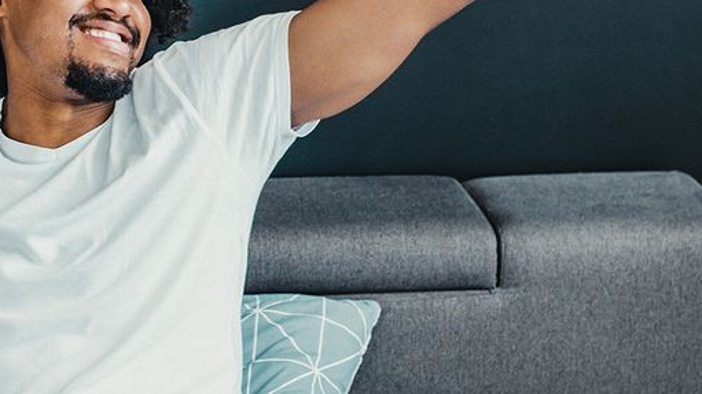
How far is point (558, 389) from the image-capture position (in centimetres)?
203

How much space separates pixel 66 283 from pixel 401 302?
509 millimetres

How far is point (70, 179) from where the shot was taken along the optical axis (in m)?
1.72

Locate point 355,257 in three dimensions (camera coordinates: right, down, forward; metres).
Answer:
(0.01, 0.08, 1.96)

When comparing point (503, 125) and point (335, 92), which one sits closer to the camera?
point (335, 92)

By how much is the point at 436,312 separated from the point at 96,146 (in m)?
0.54

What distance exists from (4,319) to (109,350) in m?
0.14

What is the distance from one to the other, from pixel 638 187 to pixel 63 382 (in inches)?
37.3

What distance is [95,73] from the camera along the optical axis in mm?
1700

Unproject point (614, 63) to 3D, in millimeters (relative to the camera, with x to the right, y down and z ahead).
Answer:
(414, -210, 2197)

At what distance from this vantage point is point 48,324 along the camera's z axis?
1.67 metres

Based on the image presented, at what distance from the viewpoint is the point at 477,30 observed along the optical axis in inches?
84.5

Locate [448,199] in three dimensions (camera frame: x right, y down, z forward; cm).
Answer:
(14, 0, 205)

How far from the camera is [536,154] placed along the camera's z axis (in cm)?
223

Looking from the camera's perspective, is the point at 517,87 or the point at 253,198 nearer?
the point at 253,198

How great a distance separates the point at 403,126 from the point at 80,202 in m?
0.64

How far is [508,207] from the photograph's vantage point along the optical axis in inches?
80.7

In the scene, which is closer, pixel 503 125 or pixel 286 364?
pixel 286 364

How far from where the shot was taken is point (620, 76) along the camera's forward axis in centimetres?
220

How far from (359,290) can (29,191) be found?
506 millimetres

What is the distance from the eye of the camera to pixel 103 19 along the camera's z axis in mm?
1732
